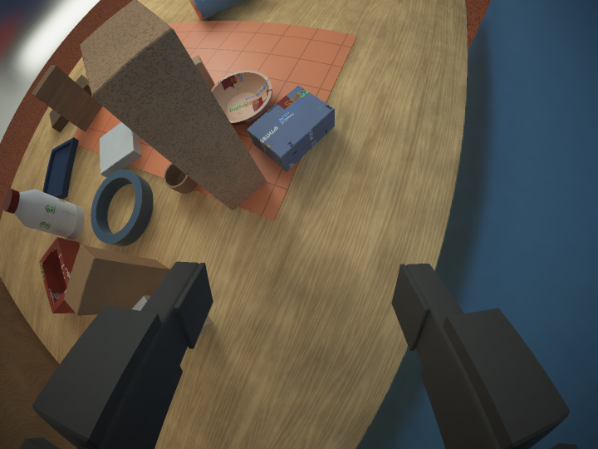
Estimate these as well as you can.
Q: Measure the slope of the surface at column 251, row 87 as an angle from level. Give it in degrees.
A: about 34°
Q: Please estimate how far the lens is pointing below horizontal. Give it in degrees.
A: about 76°
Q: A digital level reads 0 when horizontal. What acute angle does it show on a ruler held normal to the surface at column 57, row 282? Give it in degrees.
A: about 0°
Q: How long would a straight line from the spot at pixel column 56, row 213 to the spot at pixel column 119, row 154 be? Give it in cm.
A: about 12.5 centimeters
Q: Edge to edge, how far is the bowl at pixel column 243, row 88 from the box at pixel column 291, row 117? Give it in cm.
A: about 1.4 centimeters
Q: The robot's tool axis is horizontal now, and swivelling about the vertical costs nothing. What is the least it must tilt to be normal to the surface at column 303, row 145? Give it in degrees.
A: about 0°
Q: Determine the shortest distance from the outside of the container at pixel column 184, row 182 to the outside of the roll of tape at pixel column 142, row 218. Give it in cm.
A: about 3.8 centimeters
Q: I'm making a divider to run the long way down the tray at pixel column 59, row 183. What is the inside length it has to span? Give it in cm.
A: about 9.8 centimeters
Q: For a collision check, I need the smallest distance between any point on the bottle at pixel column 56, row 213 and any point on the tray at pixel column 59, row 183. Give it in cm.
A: about 3.0 centimeters
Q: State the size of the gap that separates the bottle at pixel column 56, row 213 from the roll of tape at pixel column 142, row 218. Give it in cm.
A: about 4.5 centimeters
